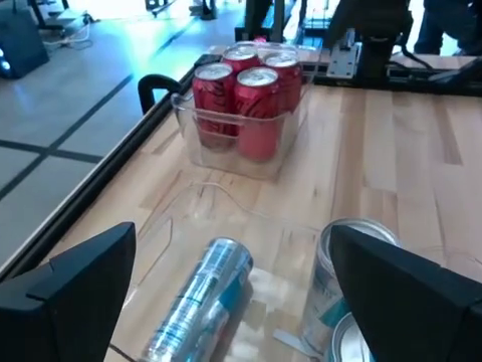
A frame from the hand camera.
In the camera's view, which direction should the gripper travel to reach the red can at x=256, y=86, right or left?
Right.

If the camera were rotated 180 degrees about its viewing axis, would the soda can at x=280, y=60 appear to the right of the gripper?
No.

